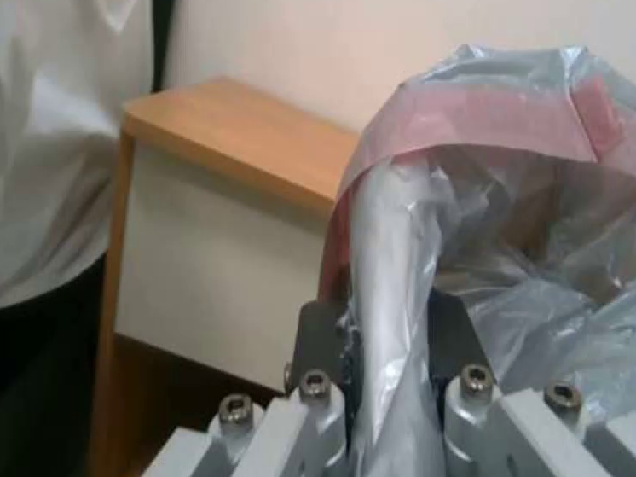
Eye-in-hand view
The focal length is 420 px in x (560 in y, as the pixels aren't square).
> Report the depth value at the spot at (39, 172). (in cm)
Roughly 35.4 cm.
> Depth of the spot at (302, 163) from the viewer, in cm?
40.9 cm or so.
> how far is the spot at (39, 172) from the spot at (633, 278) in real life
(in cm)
They're about 40.7 cm apart.
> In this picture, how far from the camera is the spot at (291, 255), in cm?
The depth is 38.4 cm.
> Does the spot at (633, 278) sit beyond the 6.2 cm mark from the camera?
yes
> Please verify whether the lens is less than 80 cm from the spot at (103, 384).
yes
